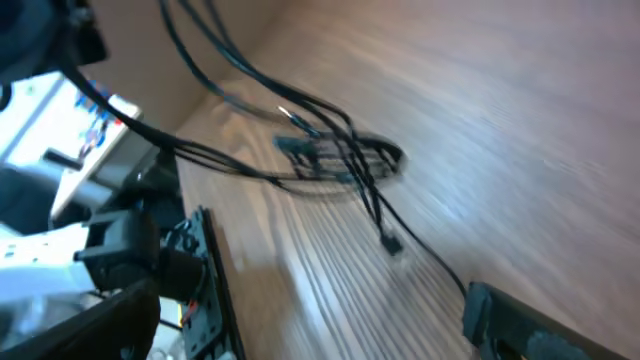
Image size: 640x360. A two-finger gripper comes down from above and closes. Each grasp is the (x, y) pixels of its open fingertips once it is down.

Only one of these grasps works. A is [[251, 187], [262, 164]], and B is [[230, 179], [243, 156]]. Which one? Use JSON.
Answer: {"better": "A", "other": "off_balance"}

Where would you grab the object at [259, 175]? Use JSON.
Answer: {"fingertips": [[251, 186], [261, 166]]}

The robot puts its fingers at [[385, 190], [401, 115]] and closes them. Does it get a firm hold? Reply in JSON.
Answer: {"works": false, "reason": "misses"}

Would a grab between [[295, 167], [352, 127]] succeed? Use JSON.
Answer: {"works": true}

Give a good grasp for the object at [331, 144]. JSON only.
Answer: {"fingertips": [[333, 173], [342, 125]]}

